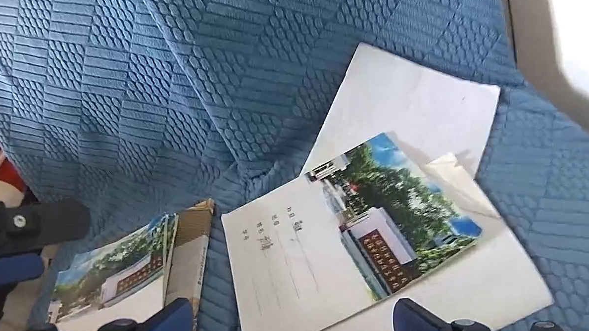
To crop the brown-edged book out of this picture while leaving the white notebook in, which edge, right or left, should the crop come from?
(1) left (2) right
1

Does the brown-edged book lie within pixel columns width / 2 to width?
(1) no (2) yes
1

Pushing the blue quilted cover located at 169,73 from its right side in the image, would it travel toward the middle or the edge of the photo?
(1) the edge (2) the middle
1

Tapping the blue quilted cover located at 169,73 on its right edge sends it which way, toward the centre or away from the centre of the image?
(1) toward the centre (2) away from the centre
2

